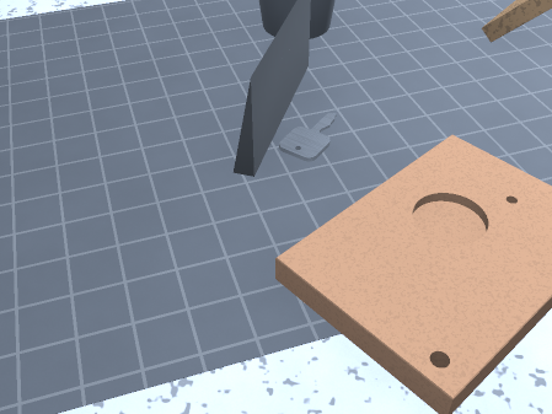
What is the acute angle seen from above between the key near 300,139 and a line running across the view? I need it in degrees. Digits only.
56
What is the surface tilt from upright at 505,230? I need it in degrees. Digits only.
90
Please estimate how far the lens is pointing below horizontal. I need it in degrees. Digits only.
43
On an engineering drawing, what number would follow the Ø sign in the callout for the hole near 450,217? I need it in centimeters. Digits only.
3.9
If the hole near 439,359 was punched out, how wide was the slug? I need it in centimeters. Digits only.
0.8
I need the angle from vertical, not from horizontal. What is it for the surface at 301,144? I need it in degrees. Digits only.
88
